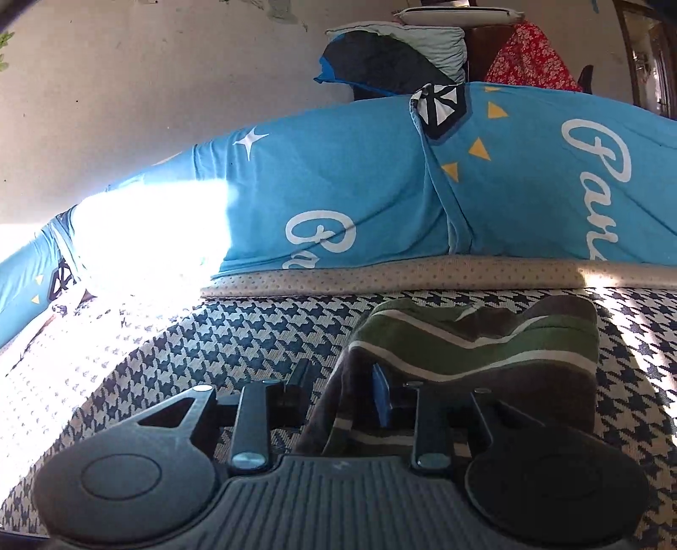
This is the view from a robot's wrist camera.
Let me know the depth of the green-and-brown striped knit garment near (473, 351).
Answer: 0.170 m
Let me know the depth of the blue printed pillows near (338, 190).
Answer: 0.300 m
Let me know the depth of the point at (89, 308).
Answer: 0.401 m
